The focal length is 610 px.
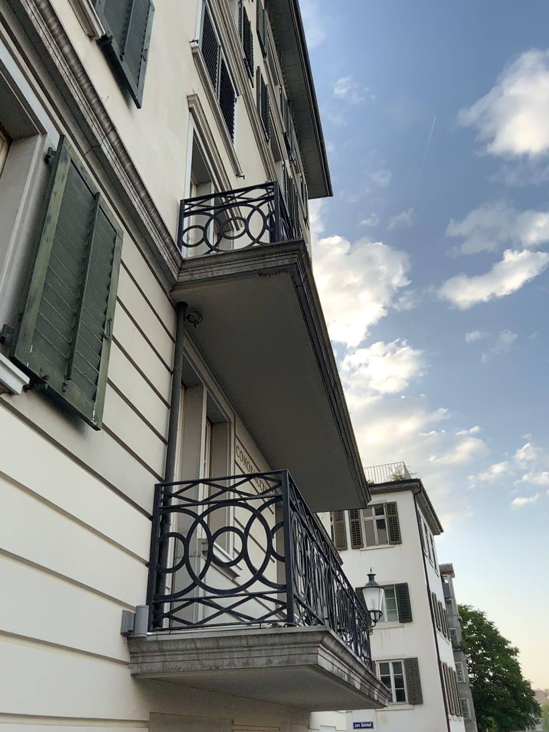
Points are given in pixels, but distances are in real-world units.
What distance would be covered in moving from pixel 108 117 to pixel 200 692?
3761 millimetres

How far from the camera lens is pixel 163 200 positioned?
16.1 feet

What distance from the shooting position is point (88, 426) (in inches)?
121

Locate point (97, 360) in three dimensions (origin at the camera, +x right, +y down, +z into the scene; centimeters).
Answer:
(-93, -2, 317)

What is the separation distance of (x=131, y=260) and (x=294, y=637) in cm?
246

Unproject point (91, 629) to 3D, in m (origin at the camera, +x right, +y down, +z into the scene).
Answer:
(-0.87, 1.25, 2.87)

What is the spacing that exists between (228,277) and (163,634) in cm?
245

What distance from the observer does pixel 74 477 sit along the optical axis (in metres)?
2.91

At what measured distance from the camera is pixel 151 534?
3.71 metres

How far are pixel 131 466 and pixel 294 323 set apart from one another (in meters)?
1.95

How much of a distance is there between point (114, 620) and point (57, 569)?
0.62 m

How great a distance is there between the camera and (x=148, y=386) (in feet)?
13.4

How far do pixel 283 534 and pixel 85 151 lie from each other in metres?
2.43

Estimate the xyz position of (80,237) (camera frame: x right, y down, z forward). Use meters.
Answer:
(-1.01, -0.66, 3.16)

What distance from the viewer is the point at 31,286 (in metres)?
2.72

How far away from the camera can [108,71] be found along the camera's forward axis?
432 centimetres

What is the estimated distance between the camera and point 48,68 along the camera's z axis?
3.12 meters

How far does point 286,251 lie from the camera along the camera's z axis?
4500mm
